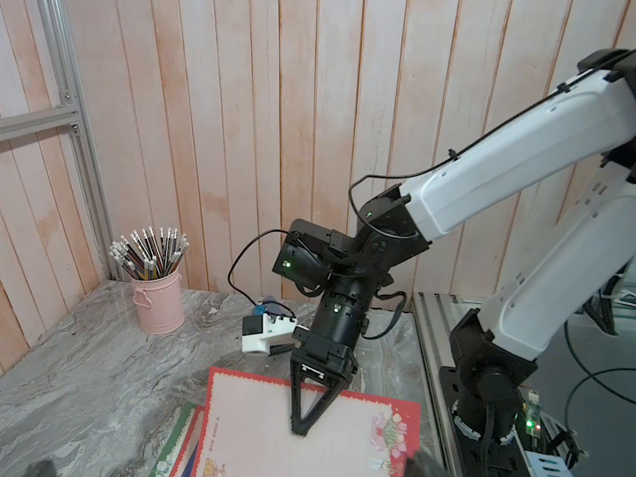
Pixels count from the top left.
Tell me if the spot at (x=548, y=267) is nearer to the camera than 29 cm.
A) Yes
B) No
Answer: B
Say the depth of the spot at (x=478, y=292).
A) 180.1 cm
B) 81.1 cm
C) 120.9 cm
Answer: B
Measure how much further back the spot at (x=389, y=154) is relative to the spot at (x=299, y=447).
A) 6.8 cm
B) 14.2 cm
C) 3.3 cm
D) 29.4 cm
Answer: D
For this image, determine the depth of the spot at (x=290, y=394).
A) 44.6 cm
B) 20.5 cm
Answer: A
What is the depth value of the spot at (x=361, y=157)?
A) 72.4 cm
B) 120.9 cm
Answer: A
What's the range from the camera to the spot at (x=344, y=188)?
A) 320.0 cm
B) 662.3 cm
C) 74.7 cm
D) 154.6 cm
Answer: C
